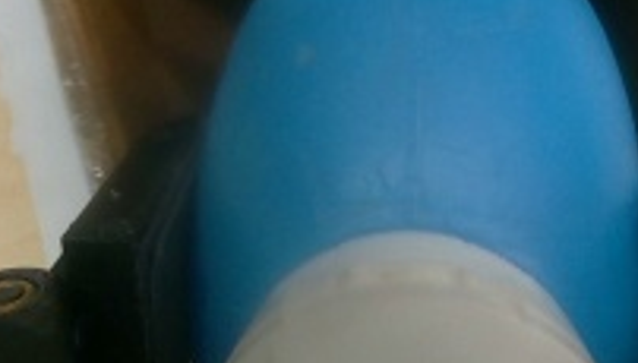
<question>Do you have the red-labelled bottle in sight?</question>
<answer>No</answer>
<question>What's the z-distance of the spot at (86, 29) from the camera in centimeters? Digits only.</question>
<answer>10.8</answer>
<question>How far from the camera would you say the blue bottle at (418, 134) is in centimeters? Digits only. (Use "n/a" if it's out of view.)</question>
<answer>7.6</answer>
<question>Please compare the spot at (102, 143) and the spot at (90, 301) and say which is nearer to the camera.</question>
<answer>spot at (90, 301)</answer>
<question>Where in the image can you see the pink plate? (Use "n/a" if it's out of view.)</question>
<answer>n/a</answer>
